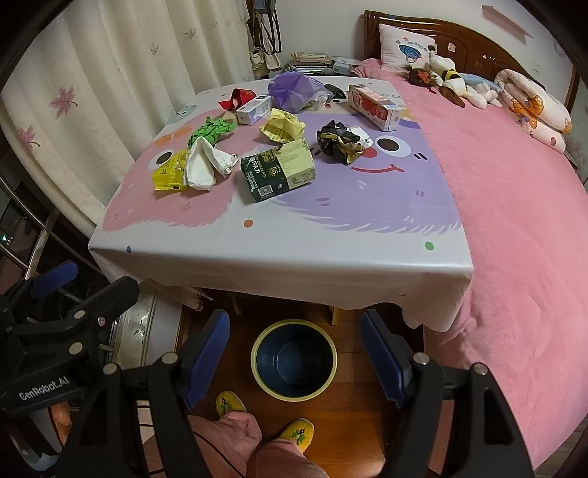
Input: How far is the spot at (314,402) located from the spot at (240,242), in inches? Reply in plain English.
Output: Going straight from the spot at (314,402) to the spot at (240,242) covers 28 in.
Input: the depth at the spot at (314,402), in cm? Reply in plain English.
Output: In camera coordinates, the spot at (314,402) has a depth of 70 cm.
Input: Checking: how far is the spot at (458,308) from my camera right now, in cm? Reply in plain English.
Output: The distance from the camera to the spot at (458,308) is 27 cm.
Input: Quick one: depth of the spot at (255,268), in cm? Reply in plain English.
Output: Seen from the camera, the spot at (255,268) lies at a depth of 27 cm.
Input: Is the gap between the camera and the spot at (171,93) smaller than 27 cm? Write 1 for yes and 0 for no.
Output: 0
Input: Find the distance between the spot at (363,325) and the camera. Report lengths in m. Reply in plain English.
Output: From the lens, the spot at (363,325) is about 0.11 m away.
